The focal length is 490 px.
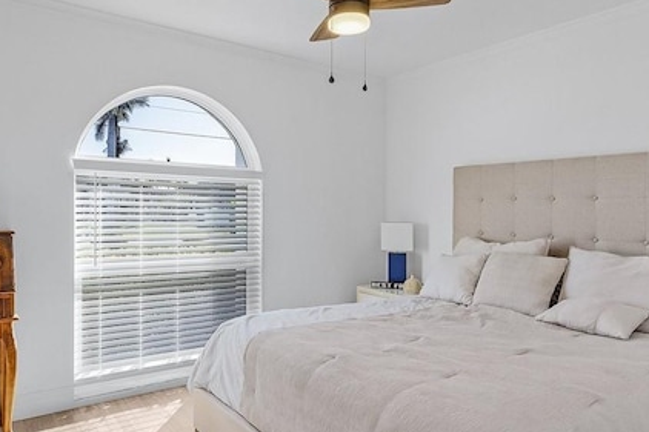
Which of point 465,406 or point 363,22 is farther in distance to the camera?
point 363,22

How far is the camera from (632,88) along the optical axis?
3.17 meters

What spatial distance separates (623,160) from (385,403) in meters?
2.37

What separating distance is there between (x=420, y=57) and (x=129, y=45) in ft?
7.48

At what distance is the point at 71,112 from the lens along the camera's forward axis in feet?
10.0

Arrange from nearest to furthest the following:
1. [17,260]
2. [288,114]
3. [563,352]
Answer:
[563,352] < [17,260] < [288,114]

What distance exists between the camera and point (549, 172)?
11.4 feet

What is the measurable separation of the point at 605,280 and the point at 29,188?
3.38 meters

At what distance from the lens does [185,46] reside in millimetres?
3551

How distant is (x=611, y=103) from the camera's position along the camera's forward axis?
10.7 feet

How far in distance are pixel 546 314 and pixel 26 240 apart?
10.00ft

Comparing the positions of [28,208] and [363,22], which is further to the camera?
[28,208]

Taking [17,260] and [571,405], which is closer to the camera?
[571,405]

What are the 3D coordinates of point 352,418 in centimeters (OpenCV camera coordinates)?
(9, 69, 167)

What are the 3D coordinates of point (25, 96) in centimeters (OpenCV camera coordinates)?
(-183, -73, 289)

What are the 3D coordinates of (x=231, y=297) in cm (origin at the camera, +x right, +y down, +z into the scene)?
(-76, 66, 393)

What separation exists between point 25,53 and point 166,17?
90 centimetres

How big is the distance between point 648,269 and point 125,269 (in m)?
3.13

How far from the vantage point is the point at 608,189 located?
3.18 metres

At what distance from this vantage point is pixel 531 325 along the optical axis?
271cm

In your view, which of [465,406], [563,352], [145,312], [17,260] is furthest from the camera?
[145,312]

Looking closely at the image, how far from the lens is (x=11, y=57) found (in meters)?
2.84

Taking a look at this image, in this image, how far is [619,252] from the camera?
3.11 metres
